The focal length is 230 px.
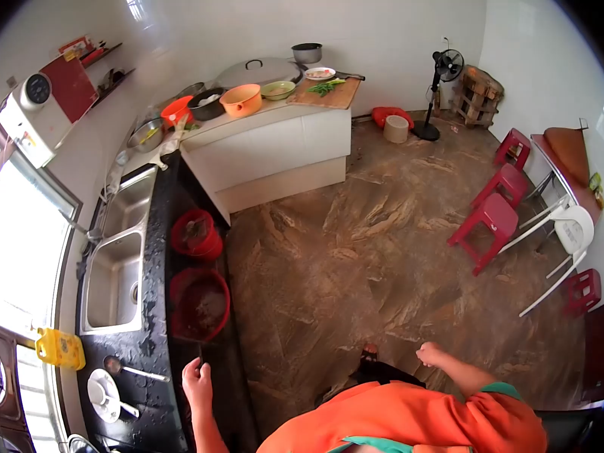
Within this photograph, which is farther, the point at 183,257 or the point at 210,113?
the point at 183,257

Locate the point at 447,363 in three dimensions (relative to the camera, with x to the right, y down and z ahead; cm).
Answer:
(34.4, 30.8, 39.2)

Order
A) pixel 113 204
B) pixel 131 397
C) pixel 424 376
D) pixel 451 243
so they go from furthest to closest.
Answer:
pixel 451 243 > pixel 424 376 > pixel 113 204 > pixel 131 397

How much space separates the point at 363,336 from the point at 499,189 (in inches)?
64.48

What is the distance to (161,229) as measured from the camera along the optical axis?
757mm

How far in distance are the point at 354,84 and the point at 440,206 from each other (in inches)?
45.71

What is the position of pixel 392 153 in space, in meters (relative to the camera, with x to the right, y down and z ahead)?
(0.842, -0.678, 1.970)

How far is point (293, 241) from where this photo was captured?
155.4 centimetres

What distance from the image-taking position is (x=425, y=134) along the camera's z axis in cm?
214.9

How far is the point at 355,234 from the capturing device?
154.5 centimetres

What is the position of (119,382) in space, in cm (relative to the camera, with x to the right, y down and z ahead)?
(-61.1, 51.9, 46.1)

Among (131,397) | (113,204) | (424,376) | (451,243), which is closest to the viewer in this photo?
(131,397)

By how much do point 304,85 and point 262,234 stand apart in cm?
102.3

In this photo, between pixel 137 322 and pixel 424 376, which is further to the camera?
pixel 424 376

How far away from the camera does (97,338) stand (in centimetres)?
54.2

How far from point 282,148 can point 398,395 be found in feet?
4.463

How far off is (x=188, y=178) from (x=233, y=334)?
36.82 inches

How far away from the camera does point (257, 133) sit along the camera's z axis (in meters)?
1.219

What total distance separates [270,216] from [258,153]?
50.1 centimetres

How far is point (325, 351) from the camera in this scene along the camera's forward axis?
117.5 cm

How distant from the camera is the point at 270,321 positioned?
130.6cm

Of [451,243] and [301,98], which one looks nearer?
[301,98]

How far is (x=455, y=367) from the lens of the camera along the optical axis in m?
0.360
